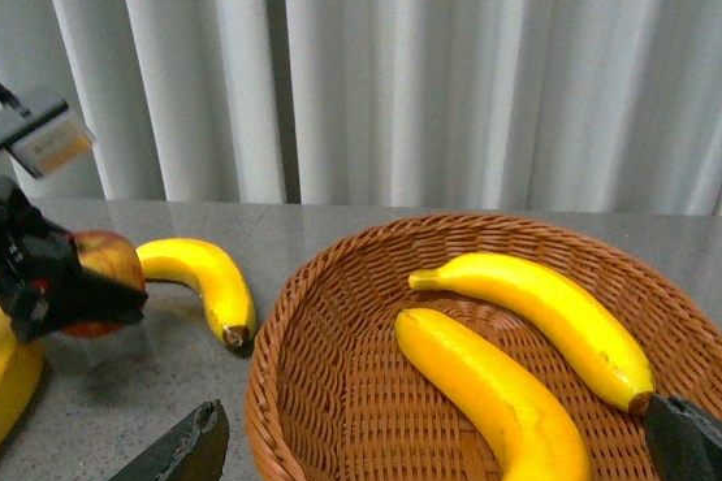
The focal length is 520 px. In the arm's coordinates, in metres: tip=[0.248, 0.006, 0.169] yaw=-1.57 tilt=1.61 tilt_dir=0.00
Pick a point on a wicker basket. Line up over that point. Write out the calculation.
Wicker basket: pixel (371, 463)
Going straight down, the gripper lands: below the picture
Error right in the picture ≈ -0.015 m
Error up in the picture ≈ 0.118 m
Picture right, in the arm's axes = (cos(yaw), sin(yaw)) = (cos(-1.57), sin(-1.57)) = (0.001, -1.000)
Picture up, in the arm's axes = (-sin(yaw), cos(yaw)) = (1.000, 0.001)
Move = error right × picture right + error up × picture up = -0.015 × (0.001, -1.000) + 0.118 × (1.000, 0.001) = (0.118, 0.015) m
New position = tip + move = (0.248, 0.006) + (0.118, 0.015) = (0.366, 0.021) m
Distance to move = √(0.118² + 0.015²) = 0.119 m
Lined up to begin with (within 0.02 m)? 0.119 ≥ 0.02, so no
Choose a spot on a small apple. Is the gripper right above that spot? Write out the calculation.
Small apple: pixel (106, 252)
Going straight down, the gripper lands: below the picture
Error right in the picture ≈ -0.191 m
Error up in the picture ≈ 0.237 m
Picture right, in the arm's axes = (cos(yaw), sin(yaw)) = (cos(-1.57), sin(-1.57)) = (0.001, -1.000)
Picture up, in the arm's axes = (-sin(yaw), cos(yaw)) = (1.000, 0.001)
Move = error right × picture right + error up × picture up = -0.191 × (0.001, -1.000) + 0.237 × (1.000, 0.001) = (0.237, 0.191) m
New position = tip + move = (0.248, 0.006) + (0.237, 0.191) = (0.485, 0.197) m
Distance to move = √(0.237² + 0.191²) = 0.304 m
Lined up (within 0.02 m)? 0.304 ≥ 0.02, so no
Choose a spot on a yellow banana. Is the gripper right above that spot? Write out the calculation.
Yellow banana: pixel (198, 263)
Going straight down, the gripper lands: below the picture
Error right in the picture ≈ -0.160 m
Error up in the picture ≈ 0.314 m
Picture right, in the arm's axes = (cos(yaw), sin(yaw)) = (cos(-1.57), sin(-1.57)) = (0.001, -1.000)
Picture up, in the arm's axes = (-sin(yaw), cos(yaw)) = (1.000, 0.001)
Move = error right × picture right + error up × picture up = -0.160 × (0.001, -1.000) + 0.314 × (1.000, 0.001) = (0.314, 0.160) m
New position = tip + move = (0.248, 0.006) + (0.314, 0.160) = (0.562, 0.166) m
Distance to move = √(0.314² + 0.160²) = 0.352 m
Lined up (within 0.02 m)? 0.352 ≥ 0.02, so no
